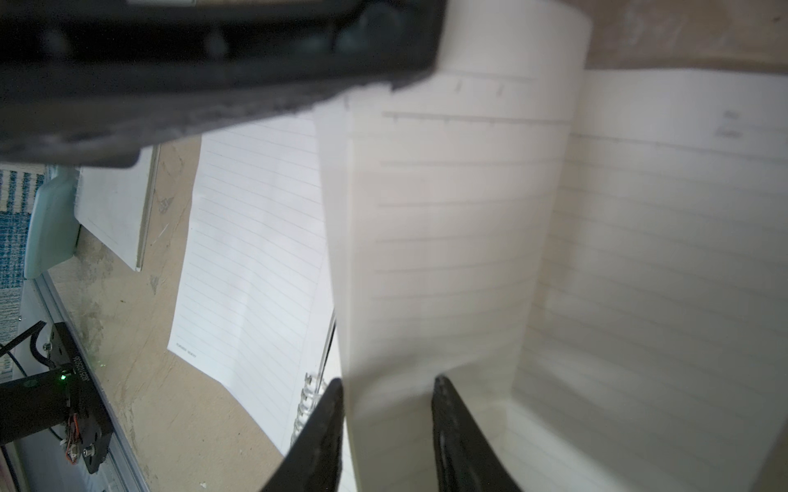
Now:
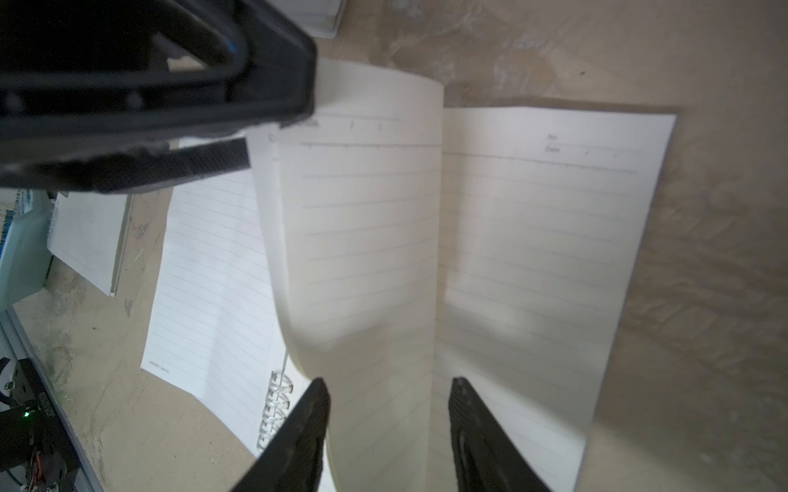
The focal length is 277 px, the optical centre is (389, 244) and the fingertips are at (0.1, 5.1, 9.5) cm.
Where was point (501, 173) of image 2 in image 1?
[637, 164]
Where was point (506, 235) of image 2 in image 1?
[636, 250]
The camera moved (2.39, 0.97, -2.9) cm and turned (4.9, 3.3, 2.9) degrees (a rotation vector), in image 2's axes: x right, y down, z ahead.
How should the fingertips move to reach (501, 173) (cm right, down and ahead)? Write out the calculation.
In image 1: (637, 164)
Lens distortion: small
Corrected for the turn = (637, 164) rotated by (-4.9, -3.3, -2.9) degrees = (601, 181)
Parallax in x = 601 − 501 = 100 px
Pixels from centre = 601 − 389 = 212 px
Depth = (focal length × move right − pixels from centre × move ahead) ÷ parallax = (277 × 2.39 − 212 × (-2.9)) ÷ 100 = (662.03 − (-614.8)) ÷ 100 = 1276.83 ÷ 100 = 12.8 cm
Right of the camera ≈ 5.2 cm
Down from the camera ≈ -3.1 cm
From the fingertips = (right, down, depth) − fingertips = (5.2, -3.1, 12.8) − (0.1, 5.1, 9.5) = (5.1, -8.2, 3.3) cm
Would closing now pinch that exact spot? no
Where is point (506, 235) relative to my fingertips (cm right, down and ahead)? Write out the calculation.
In image 1: (636, 250)
Lens distortion: small
Corrected for the turn = (636, 250) rotated by (-4.9, -3.3, -2.9) degrees = (610, 261)
Parallax in x = 610 − 506 = 104 px
Pixels from centre = 610 − 389 = 221 px
Depth = (focal length × move right − pixels from centre × move ahead) ÷ parallax = (277 × 2.39 − 221 × (-2.9)) ÷ 104 = (662.03 − (-640.9)) ÷ 104 = 1302.93 ÷ 104 = 12.5 cm
Right of the camera = (x − centre x) × depth ÷ focal length = (506 − 389) × 12.5 ÷ 277 = 5.3 cm
Down from the camera = (y − centre y) × depth ÷ focal length = (235 − 244) × 12.5 ÷ 277 = -0.4 cm
From the fingertips = (right, down, depth) − fingertips = (5.3, -0.4, 12.5) − (0.1, 5.1, 9.5) = (5.2, -5.5, 3.0) cm
Would closing now pinch that exact spot? no
